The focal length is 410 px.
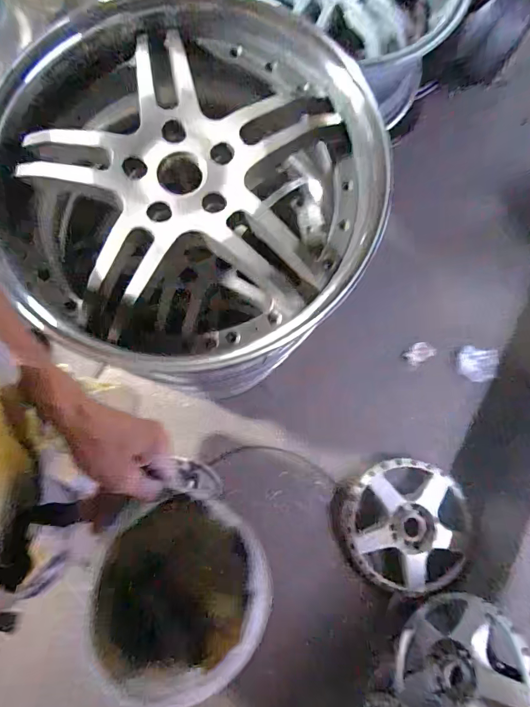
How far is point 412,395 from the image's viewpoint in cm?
143.2

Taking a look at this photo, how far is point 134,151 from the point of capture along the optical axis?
49.2 cm

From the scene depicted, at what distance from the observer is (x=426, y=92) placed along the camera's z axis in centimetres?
142.2

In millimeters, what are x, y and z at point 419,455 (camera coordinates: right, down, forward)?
(479, 318, 1382)

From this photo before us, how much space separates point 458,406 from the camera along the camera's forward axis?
137.3cm

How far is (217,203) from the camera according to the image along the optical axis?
0.484m

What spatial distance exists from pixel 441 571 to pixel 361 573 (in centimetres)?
21.7

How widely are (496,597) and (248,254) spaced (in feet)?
3.788

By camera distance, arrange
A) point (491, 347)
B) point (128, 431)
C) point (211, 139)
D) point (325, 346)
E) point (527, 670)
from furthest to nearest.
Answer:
point (325, 346) → point (491, 347) → point (527, 670) → point (211, 139) → point (128, 431)

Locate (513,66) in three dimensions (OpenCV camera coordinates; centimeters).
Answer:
(82.6, -97.1, 142.5)

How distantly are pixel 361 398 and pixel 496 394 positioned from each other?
1.326 ft

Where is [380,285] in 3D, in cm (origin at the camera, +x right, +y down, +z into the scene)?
(41.0, -25.7, 154.5)

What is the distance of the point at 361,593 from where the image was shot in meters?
1.264

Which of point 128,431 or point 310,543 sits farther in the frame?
point 310,543

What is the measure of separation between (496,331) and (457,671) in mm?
949

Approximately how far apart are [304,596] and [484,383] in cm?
85.7

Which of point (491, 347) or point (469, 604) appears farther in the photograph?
point (491, 347)

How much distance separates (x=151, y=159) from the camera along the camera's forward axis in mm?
489

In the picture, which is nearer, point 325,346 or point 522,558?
point 522,558

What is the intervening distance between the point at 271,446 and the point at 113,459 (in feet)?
3.163

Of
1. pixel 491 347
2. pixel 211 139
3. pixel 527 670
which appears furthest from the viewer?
pixel 491 347

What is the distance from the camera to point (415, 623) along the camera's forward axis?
47.95 inches

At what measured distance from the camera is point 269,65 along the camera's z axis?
548mm
